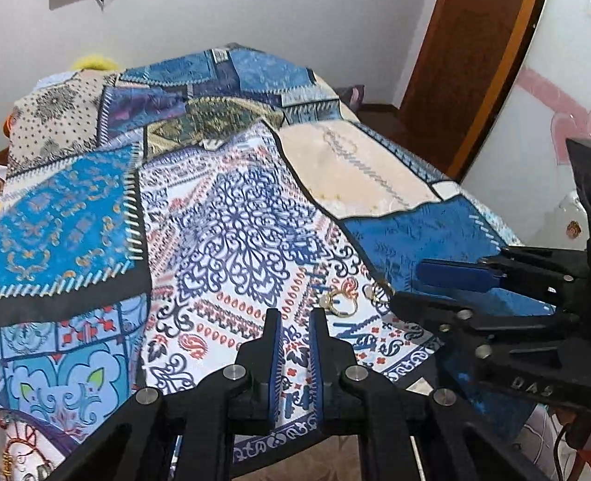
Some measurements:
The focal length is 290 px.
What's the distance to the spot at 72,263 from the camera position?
About 208 mm.
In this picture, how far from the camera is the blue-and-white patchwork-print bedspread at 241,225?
About 208 mm.
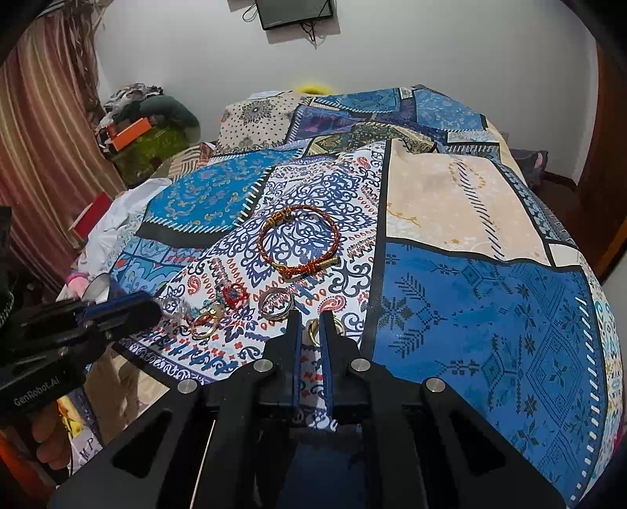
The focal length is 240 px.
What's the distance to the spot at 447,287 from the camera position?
About 133 mm.
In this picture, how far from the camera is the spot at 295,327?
About 101 mm.
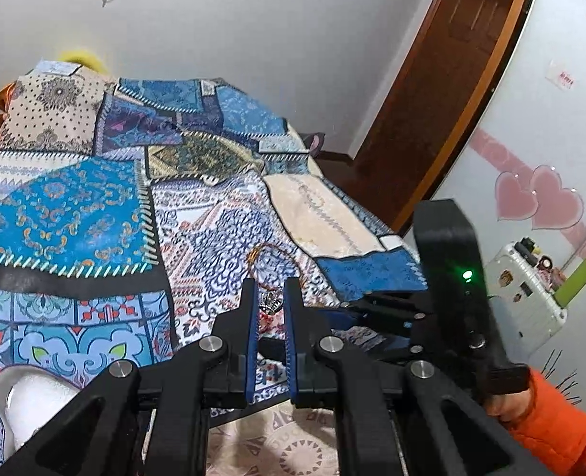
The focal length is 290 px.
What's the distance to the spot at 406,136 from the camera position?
About 1923 mm.
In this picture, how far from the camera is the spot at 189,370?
About 69 mm.
